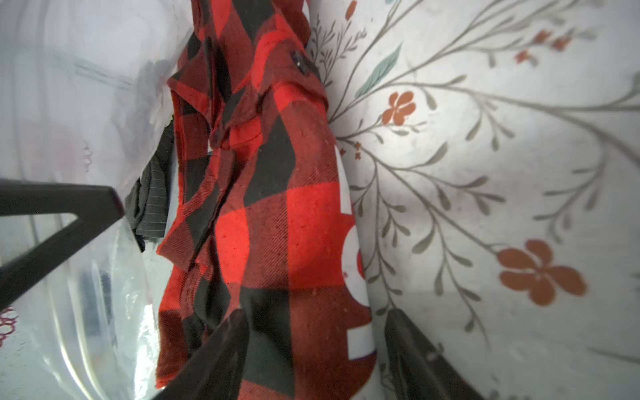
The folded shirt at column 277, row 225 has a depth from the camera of 9.7 centimeters.
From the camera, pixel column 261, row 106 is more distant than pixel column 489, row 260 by 4.4 centimeters.
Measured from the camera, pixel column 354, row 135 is 12.0 centimeters away.
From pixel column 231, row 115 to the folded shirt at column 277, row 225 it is 9.1 centimeters.
